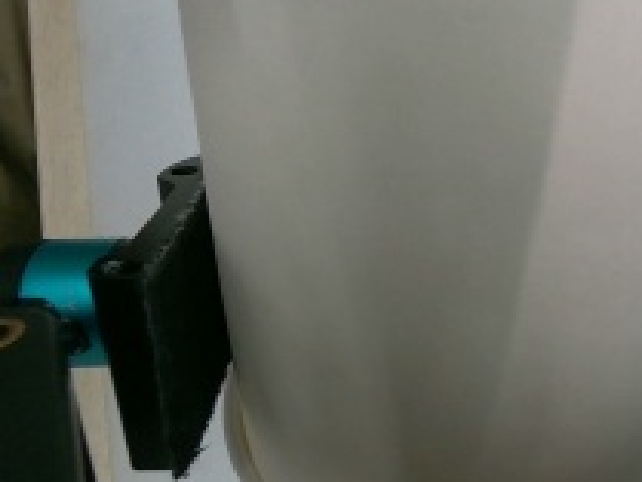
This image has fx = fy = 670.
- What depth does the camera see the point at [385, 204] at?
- 65 millimeters.
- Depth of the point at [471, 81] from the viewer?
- 59 millimeters.
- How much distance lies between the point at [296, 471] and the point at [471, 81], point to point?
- 55 millimeters.
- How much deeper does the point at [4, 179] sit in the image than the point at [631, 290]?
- 235 millimeters.
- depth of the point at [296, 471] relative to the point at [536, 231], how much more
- 24 millimeters.
